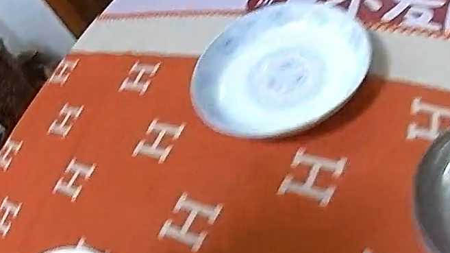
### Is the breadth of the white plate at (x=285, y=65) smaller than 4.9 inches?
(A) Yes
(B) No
B

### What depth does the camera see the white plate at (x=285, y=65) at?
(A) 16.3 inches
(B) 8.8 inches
A

